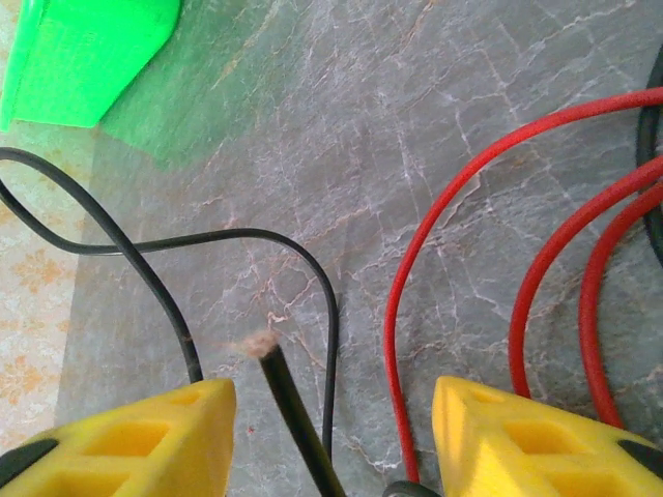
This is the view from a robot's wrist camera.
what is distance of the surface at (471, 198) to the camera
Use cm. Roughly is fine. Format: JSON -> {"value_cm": 11}
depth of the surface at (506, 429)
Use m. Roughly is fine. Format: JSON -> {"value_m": 0.07}
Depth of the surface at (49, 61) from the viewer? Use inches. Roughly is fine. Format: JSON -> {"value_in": 13}
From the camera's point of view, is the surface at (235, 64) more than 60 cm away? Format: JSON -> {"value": false}
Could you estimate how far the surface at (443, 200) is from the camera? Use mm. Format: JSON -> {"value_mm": 115}
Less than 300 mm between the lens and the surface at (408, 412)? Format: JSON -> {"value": true}
